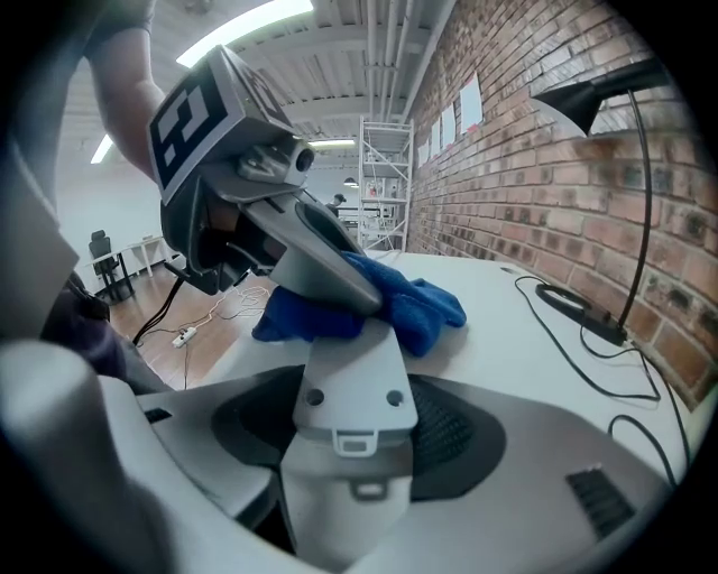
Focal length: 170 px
Measured from the camera, the cloth at (415,302) is 115 millimetres away.
Comparing the spot at pixel (495,196) and the spot at pixel (285,266), the smaller distance from the camera belongs to the spot at pixel (285,266).
Measured from the camera, the spot at pixel (364,286) is 104 millimetres away.
Relative to the camera, the spot at pixel (307,295) sits at a depth of 98 millimetres.
Seen from the camera, of the spot at pixel (350,140) and the spot at pixel (245,168) the further one is the spot at pixel (350,140).
In the real scene, the cloth at (415,302) and the spot at pixel (285,266) are separated by 87 millimetres, point to point.
The spot at pixel (286,381) has a depth from the camera of 84 millimetres.
